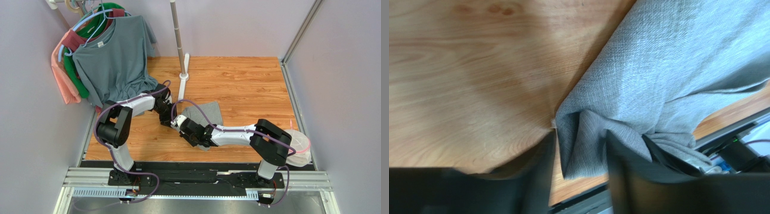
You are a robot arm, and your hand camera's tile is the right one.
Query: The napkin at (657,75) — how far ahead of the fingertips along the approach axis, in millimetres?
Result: 33
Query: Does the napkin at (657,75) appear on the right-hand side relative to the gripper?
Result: Yes
